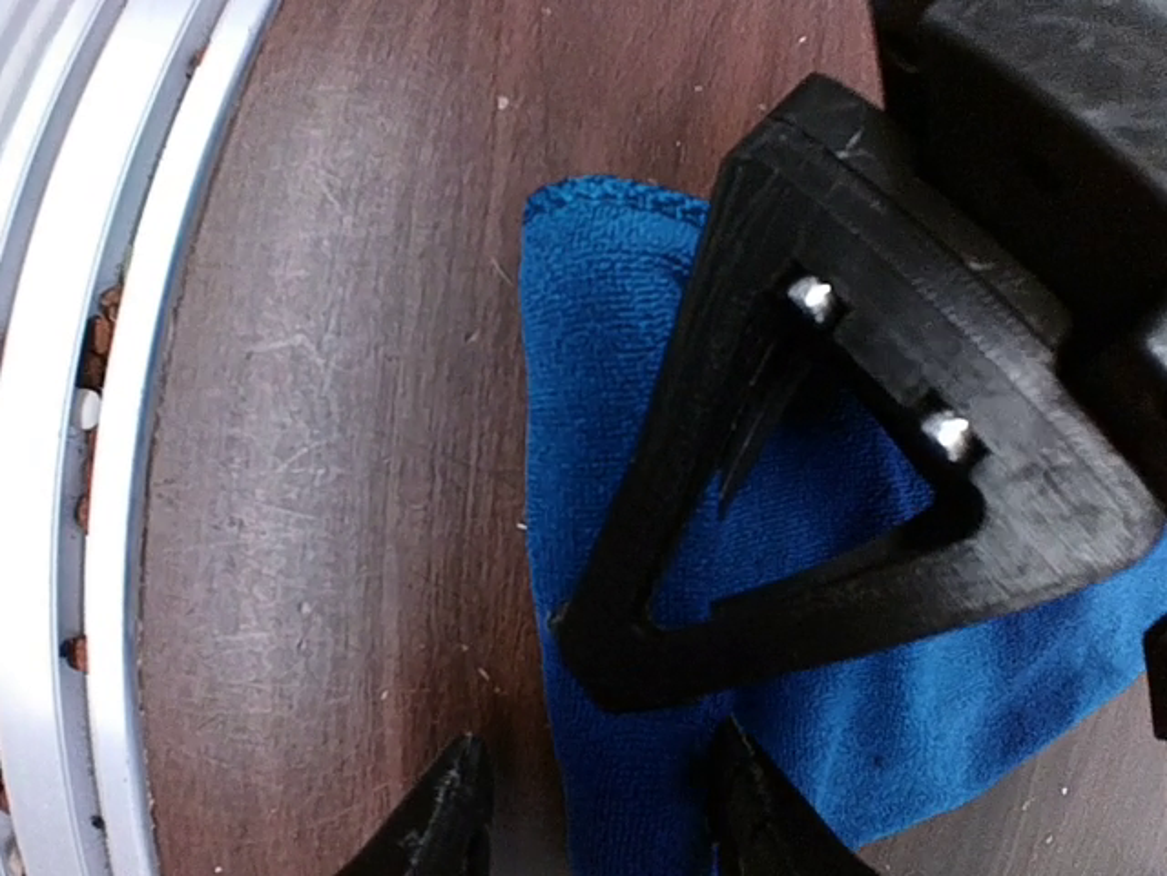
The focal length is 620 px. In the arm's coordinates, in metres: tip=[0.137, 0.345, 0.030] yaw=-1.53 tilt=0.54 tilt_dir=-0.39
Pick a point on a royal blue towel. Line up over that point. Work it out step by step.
Royal blue towel: at (857, 730)
Spot straight below the gripper: (597, 757)
Offset right in the picture ≈ 0.056 m
Offset up in the picture ≈ -0.007 m, after correcting for the viewing angle (in raw pixels, the point is above the landing spot)
Picture right, in the arm's axes = (cos(yaw), sin(yaw)) = (cos(-1.53), sin(-1.53)) = (0.041, -0.999)
Picture up, in the arm's axes = (-sin(yaw), cos(yaw)) = (0.999, 0.041)
Move = offset right * picture right + offset up * picture up = 0.056 * (0.041, -0.999) + (-0.007) * (0.999, 0.041) = (-0.005, -0.056) m
New position = tip + move = (0.137, 0.345) + (-0.005, -0.056) = (0.132, 0.289) m
Distance to move = sqrt((-0.005)^2 + (-0.056)^2) = 0.056 m
Lined up before moving (within 0.02 m)? 0.056 >= 0.02, so no
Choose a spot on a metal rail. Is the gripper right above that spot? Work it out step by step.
Metal rail: at (73, 272)
Spot straight below the gripper: (597, 757)
Offset right in the picture ≈ -0.104 m
Offset up in the picture ≈ 0.089 m
Picture right, in the arm's axes = (cos(yaw), sin(yaw)) = (cos(-1.53), sin(-1.53)) = (0.041, -0.999)
Picture up, in the arm's axes = (-sin(yaw), cos(yaw)) = (0.999, 0.041)
Move = offset right * picture right + offset up * picture up = -0.104 * (0.041, -0.999) + 0.089 * (0.999, 0.041) = (0.085, 0.108) m
New position = tip + move = (0.137, 0.345) + (0.085, 0.108) = (0.222, 0.453) m
Distance to move = sqrt(0.085^2 + 0.108^2) = 0.137 m
Lined up (within 0.02 m)? 0.137 >= 0.02, so no
